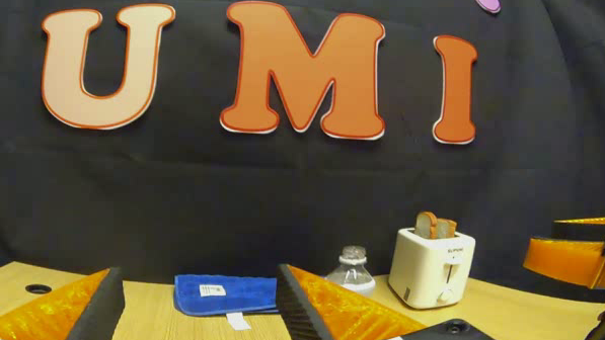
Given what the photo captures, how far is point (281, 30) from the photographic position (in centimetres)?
29.6

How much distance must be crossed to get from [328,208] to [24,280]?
32.9cm

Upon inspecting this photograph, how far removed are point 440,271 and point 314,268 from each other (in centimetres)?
14.1

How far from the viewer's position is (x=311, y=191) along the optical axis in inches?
13.10

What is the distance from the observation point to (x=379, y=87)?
13.14 inches

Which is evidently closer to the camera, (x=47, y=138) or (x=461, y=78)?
(x=47, y=138)

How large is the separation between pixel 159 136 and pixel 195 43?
0.358ft

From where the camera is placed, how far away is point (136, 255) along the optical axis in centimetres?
29.2

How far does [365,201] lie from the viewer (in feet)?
1.151

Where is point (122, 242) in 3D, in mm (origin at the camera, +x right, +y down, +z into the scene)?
(-175, 89, 284)

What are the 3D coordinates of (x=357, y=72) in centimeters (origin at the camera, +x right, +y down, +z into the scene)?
(6.2, -11.2, 32.4)

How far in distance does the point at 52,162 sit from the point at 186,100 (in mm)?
154

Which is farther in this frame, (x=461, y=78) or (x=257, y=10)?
(x=461, y=78)

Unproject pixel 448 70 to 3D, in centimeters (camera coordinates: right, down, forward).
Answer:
(19.0, -12.6, 35.5)

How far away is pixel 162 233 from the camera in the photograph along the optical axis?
0.971ft

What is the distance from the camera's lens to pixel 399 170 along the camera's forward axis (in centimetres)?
35.6

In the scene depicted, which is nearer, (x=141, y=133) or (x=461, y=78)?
(x=141, y=133)

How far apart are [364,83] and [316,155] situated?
0.099 meters

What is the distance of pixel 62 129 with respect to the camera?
9.55 inches

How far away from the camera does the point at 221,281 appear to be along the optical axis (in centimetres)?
31.3

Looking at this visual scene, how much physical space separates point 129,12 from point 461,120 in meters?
0.403
